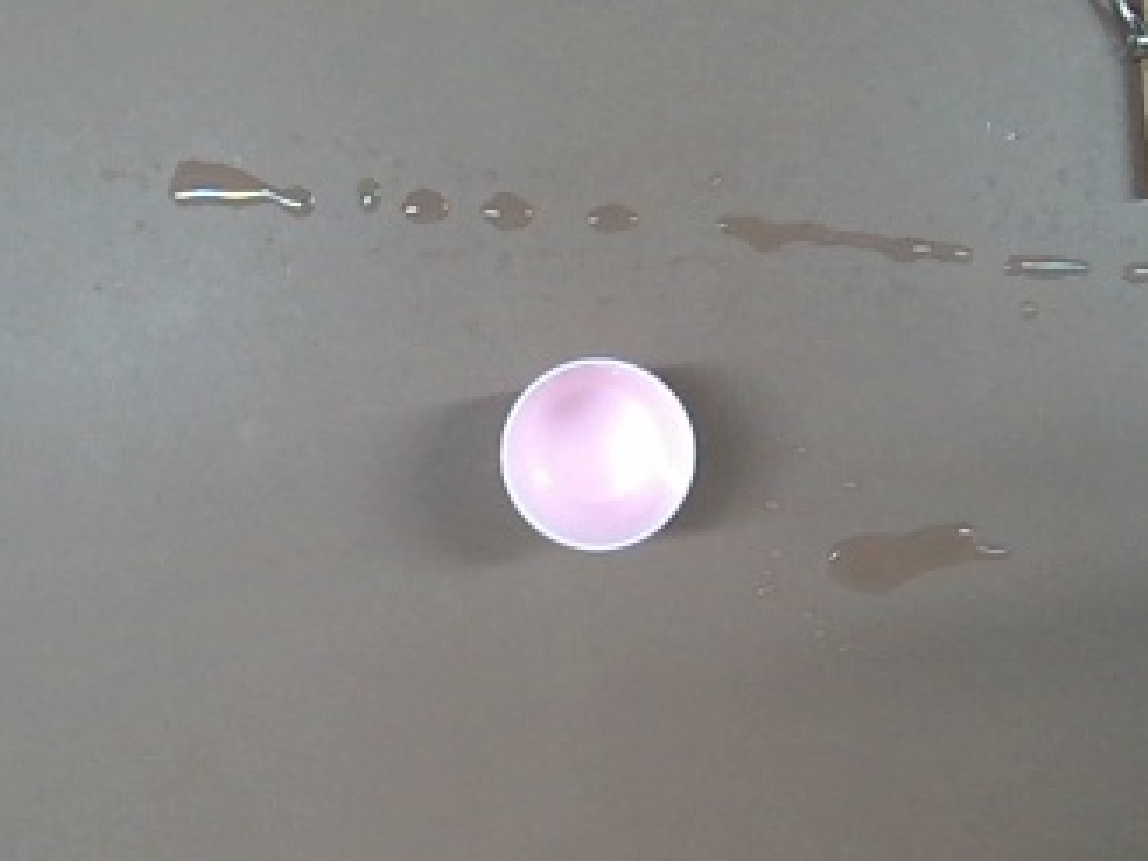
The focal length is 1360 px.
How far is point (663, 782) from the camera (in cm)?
65.2
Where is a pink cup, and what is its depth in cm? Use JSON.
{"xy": [600, 439], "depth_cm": 60.1}
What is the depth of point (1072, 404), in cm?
61.7
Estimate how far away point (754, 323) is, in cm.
61.4
